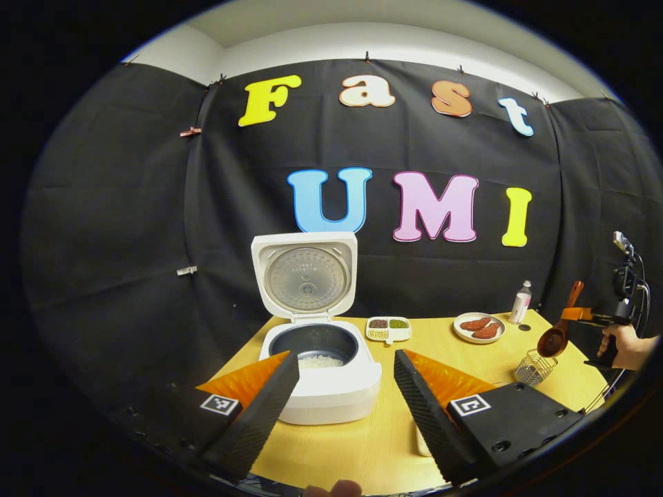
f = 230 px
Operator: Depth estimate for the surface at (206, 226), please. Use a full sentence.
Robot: The surface at (206, 226) appears at a camera distance of 35.0 inches.
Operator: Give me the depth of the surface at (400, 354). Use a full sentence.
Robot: The camera is separated from the surface at (400, 354) by 5.1 inches.
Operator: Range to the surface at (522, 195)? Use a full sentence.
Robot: The distance between the lens and the surface at (522, 195) is 27.1 inches.
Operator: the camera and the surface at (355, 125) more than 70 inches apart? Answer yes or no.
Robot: No
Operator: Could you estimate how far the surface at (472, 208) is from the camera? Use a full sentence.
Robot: The distance between the lens and the surface at (472, 208) is 29.6 inches.
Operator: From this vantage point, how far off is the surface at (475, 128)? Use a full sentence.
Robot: Relative to the camera, the surface at (475, 128) sits at a depth of 26.4 inches.
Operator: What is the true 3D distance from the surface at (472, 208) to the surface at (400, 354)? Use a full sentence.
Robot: Measured point to point, the surface at (472, 208) and the surface at (400, 354) are 33.7 inches apart.
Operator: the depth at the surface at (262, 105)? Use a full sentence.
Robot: The estimated depth of the surface at (262, 105) from the camera is 30.6 inches.
